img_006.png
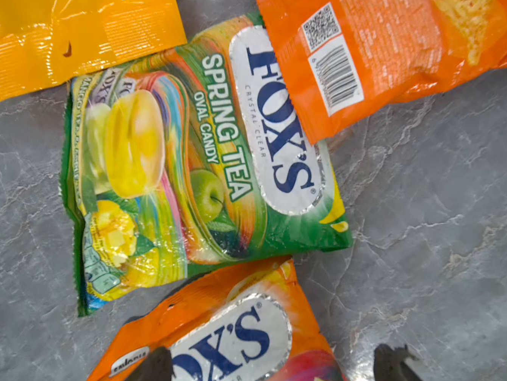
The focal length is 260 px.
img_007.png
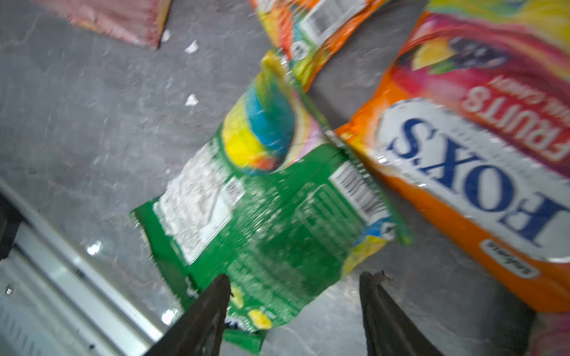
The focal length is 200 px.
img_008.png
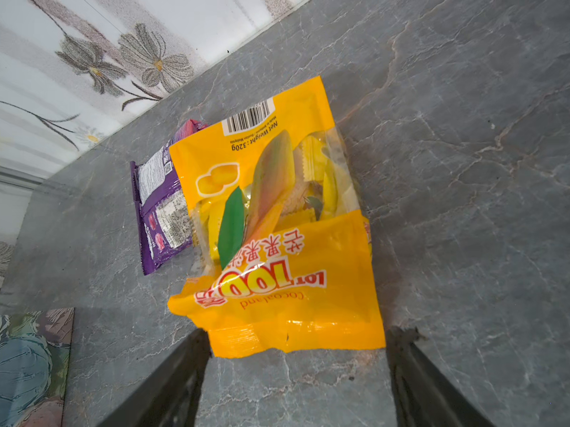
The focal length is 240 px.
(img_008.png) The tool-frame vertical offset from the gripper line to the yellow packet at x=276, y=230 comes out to 1.9 centimeters up.
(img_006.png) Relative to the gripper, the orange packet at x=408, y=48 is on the right.
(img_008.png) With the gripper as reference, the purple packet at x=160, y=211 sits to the left.
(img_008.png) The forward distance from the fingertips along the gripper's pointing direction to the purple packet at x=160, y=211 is 17.8 centimeters.
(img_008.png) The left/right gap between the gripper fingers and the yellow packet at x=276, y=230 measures 0.8 centimeters to the left.
